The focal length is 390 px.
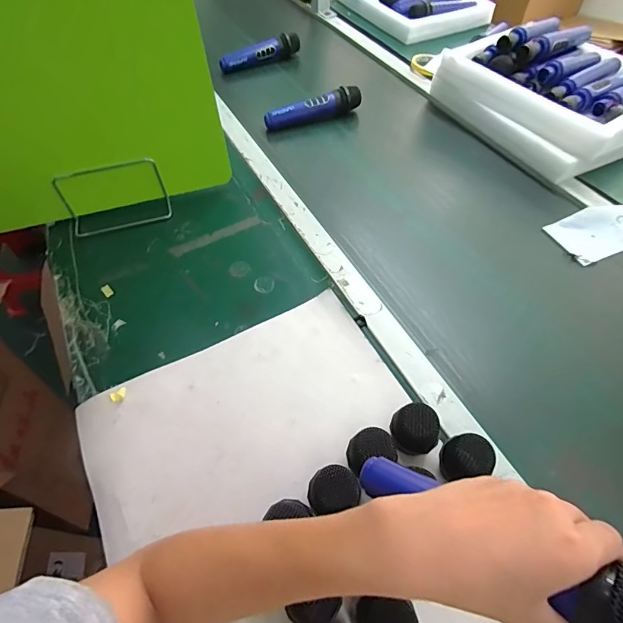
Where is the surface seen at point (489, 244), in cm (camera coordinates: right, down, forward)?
(27.6, -10.4, 60.2)

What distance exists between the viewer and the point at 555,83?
715 mm

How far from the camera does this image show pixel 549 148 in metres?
0.673

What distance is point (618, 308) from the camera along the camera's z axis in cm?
54.6

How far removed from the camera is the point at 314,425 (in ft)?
1.409

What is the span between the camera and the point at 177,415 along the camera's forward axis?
0.440 meters

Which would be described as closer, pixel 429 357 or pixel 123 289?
pixel 429 357

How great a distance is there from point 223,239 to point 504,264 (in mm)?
427

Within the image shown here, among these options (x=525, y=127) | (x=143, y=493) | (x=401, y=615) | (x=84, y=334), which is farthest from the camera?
(x=525, y=127)

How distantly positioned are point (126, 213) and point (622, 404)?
2.419 ft

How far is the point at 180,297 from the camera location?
538mm

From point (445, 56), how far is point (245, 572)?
0.900 m

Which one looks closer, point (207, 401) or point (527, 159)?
point (207, 401)

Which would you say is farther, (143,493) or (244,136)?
(244,136)

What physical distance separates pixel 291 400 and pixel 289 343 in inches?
2.99

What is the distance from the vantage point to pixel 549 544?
0.199m

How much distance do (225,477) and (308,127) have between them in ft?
2.200

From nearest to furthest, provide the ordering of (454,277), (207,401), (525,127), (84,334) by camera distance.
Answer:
(207,401) < (84,334) < (454,277) < (525,127)

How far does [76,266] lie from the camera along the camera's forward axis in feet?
1.874

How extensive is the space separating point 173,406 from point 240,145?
1.672 feet

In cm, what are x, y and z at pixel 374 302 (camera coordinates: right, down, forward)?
(8.5, -1.2, 52.6)

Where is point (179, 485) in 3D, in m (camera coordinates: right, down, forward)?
(-0.136, 0.180, 0.400)

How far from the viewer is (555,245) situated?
596 millimetres
